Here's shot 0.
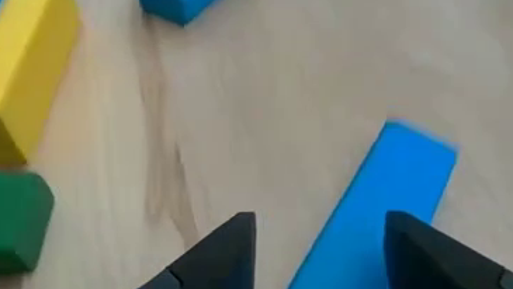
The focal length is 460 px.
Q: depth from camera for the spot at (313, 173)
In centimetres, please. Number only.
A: 15.2
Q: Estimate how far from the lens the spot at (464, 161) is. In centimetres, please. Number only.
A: 15.5
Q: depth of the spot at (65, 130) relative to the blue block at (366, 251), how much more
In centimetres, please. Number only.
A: 4.2
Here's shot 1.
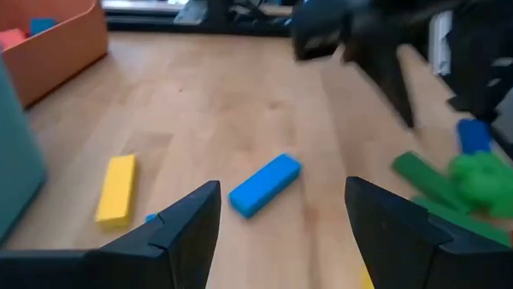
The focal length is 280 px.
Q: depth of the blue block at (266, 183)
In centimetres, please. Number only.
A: 25.0
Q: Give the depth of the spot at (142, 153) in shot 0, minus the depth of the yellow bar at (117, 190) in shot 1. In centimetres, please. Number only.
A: -8.3
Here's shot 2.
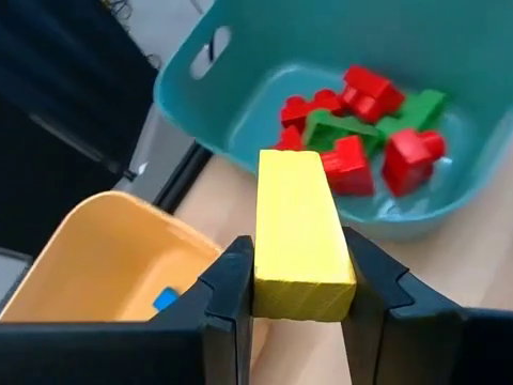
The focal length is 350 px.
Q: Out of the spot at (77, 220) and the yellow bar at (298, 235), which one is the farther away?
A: spot at (77, 220)
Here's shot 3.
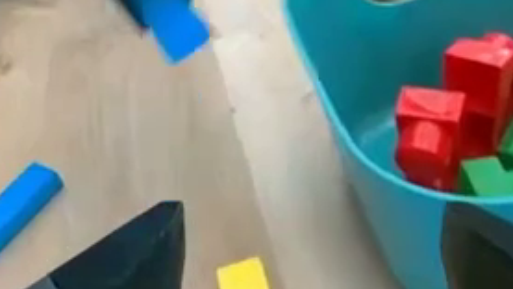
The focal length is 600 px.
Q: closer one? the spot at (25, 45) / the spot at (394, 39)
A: spot at (394, 39)
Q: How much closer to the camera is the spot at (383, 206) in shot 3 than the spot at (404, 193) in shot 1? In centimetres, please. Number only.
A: 4.4
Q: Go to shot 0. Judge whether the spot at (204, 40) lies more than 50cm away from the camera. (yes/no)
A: no
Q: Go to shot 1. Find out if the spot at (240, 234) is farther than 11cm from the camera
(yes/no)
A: yes
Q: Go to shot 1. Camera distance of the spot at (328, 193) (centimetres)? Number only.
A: 26.4
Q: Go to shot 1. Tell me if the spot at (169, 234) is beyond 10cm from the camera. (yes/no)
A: no
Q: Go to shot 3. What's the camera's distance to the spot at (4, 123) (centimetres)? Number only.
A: 46.6
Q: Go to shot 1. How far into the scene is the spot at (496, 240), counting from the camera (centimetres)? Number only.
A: 21.5
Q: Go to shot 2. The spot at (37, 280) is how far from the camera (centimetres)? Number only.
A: 27.8
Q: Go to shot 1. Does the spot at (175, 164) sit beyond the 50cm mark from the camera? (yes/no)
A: no
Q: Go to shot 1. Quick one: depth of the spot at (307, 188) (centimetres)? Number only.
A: 26.6
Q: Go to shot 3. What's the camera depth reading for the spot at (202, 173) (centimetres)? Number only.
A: 38.4
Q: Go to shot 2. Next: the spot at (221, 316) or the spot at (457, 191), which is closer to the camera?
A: spot at (221, 316)
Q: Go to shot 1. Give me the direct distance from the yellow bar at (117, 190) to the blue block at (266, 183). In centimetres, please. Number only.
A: 13.1
